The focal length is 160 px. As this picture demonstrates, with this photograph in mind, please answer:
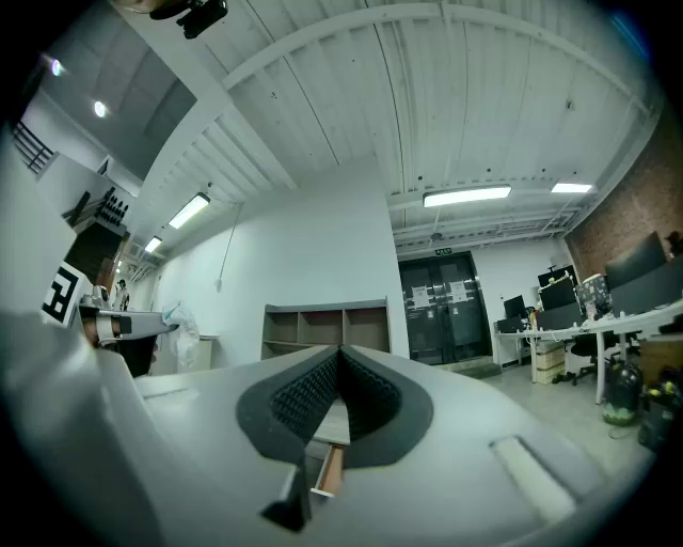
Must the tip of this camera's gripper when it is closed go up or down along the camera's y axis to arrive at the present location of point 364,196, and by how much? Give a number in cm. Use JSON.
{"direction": "up", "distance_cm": 69.2}

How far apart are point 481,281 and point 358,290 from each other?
3.329 meters

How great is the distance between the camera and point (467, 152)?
1340 millimetres

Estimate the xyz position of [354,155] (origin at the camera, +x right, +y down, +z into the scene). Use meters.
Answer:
(0.139, -1.240, 1.541)

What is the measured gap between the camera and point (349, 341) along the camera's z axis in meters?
0.897

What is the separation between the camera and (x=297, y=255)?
4.350 feet

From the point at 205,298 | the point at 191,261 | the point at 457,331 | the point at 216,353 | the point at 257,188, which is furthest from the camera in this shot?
the point at 457,331

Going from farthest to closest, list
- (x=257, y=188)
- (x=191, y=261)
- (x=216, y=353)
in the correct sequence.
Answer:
(x=191, y=261)
(x=257, y=188)
(x=216, y=353)

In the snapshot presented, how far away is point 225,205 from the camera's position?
2042mm

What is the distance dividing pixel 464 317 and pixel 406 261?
177.6 centimetres

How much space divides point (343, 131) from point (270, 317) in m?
1.796

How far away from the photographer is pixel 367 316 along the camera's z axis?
0.966 meters

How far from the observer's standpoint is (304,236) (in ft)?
4.516

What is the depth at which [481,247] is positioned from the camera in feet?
9.753

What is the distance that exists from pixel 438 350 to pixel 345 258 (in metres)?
3.008

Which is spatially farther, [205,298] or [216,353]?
[205,298]

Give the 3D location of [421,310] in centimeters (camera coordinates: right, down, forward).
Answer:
(165.7, 85.9, 313.7)

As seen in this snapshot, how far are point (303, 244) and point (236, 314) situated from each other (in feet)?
3.051

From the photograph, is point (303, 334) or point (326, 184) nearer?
point (303, 334)

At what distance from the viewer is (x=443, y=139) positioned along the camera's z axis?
126.6 cm

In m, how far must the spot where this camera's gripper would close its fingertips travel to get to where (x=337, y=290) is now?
0.997

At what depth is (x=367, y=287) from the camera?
103.7 centimetres

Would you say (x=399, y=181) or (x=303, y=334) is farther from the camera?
(x=399, y=181)

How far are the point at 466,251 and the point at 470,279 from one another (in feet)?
2.167

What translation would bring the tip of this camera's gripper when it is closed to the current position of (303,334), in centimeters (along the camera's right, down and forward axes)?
(-24.1, 36.9, 87.7)

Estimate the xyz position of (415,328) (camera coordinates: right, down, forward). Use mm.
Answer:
(1521, 1222, 3059)

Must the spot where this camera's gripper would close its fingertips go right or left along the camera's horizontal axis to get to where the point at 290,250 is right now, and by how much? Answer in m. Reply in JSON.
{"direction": "left", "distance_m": 0.442}
